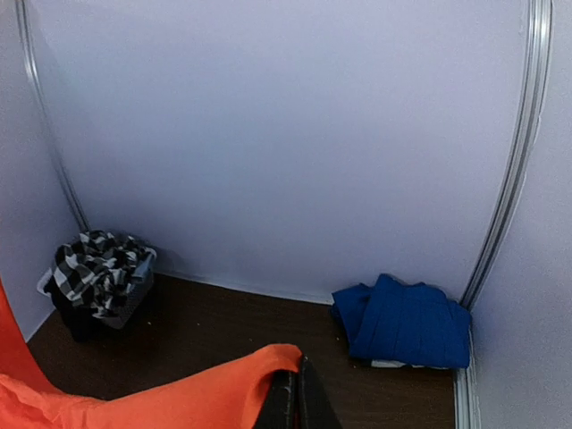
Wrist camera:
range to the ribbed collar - Ribbed collar not found.
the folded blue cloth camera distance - 570 mm.
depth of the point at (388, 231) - 618 mm.
